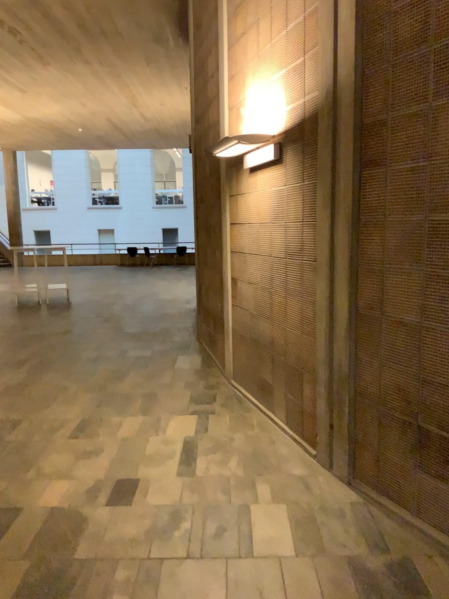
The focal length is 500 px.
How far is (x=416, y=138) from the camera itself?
233 centimetres

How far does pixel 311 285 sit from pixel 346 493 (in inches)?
49.7

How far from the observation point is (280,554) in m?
2.36

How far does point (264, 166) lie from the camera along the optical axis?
3.77 m

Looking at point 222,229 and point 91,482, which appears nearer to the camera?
point 91,482

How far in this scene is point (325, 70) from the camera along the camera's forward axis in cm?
289

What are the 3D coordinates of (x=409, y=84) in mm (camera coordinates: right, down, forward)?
(864, -1004, 2340)

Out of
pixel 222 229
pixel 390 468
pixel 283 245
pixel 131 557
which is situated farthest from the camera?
pixel 222 229

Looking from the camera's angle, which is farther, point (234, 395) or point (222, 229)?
point (222, 229)

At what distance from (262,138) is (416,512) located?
8.16ft

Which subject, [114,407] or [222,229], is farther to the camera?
[222,229]

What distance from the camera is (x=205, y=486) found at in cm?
297

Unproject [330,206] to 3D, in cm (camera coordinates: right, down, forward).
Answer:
(60, -53, 288)

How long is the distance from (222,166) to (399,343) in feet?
9.51

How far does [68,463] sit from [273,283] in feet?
6.28

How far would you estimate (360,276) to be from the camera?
2.75 metres

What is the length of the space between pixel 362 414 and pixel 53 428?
238 cm

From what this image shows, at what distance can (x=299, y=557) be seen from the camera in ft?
7.68

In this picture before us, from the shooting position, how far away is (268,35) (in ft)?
11.6

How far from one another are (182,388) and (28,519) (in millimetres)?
2200

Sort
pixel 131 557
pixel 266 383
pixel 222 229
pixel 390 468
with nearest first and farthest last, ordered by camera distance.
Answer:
1. pixel 131 557
2. pixel 390 468
3. pixel 266 383
4. pixel 222 229

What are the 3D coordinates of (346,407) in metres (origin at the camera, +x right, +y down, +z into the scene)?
(0.71, 0.64, 2.91)

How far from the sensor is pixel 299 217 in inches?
129
